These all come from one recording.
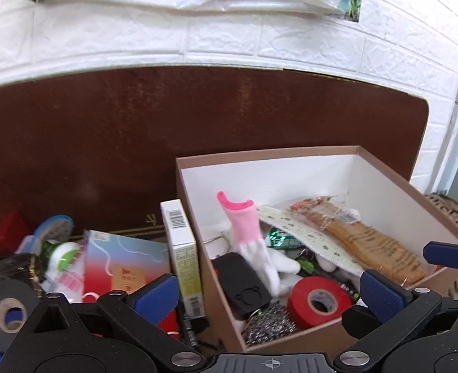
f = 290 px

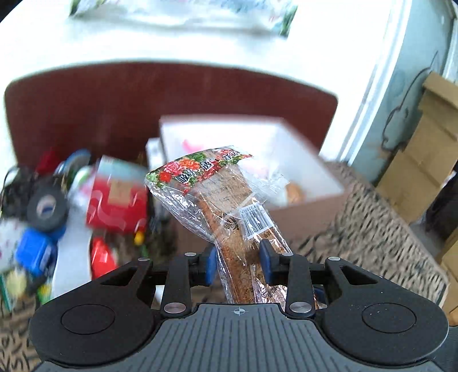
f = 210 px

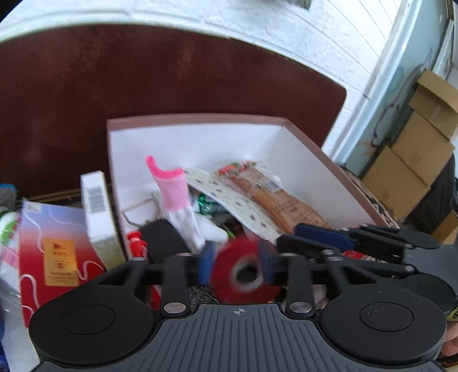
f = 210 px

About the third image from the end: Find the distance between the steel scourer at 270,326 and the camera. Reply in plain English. 27.3cm, roughly.
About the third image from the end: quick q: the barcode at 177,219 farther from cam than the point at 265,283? no
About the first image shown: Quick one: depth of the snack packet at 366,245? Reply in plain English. 33.3cm or so.
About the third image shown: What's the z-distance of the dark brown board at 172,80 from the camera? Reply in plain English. I'd say 22.8cm.
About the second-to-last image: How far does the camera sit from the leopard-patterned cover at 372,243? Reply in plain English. That's 43.1cm.
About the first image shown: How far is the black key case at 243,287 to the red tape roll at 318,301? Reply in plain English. Straight line: 8.7cm.
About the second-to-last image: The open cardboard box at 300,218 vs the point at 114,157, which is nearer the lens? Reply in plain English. The open cardboard box at 300,218, by the look of it.
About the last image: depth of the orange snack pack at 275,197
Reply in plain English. Somewhere near 31.6cm.
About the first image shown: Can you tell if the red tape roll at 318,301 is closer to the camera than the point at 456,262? no
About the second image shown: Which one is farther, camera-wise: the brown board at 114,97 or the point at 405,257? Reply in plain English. It's the point at 405,257.
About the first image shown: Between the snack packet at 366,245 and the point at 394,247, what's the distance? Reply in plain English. Best guess: 4.2cm.
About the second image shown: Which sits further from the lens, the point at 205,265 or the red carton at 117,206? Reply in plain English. The farther one is the red carton at 117,206.
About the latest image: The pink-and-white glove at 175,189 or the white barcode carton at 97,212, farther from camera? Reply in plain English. The pink-and-white glove, it's more distant.
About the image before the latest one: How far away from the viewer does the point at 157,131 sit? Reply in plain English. Approximately 41.6cm.
